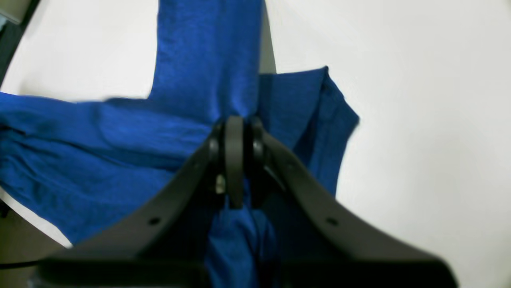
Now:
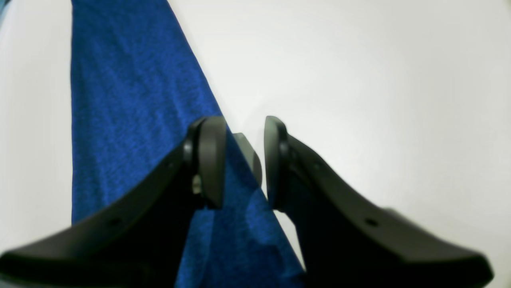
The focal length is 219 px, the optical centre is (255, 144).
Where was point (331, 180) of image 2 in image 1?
on the gripper
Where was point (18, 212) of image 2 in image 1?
[129, 13]
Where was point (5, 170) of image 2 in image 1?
out of view
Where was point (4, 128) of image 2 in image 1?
out of view
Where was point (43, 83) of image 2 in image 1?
out of view
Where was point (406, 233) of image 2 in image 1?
on the gripper
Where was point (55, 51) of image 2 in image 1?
out of view
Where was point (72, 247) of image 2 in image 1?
on the gripper
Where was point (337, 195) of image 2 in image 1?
on the gripper
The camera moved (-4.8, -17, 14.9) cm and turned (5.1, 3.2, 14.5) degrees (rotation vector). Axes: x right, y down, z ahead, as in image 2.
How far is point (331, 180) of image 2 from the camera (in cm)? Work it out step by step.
In image 1: it moves with the camera, so can't triangulate
Depth: about 7.1 cm
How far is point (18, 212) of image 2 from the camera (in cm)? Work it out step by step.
In image 1: (129, 13)
Lens distortion: too large to triangulate
Depth: about 18.2 cm
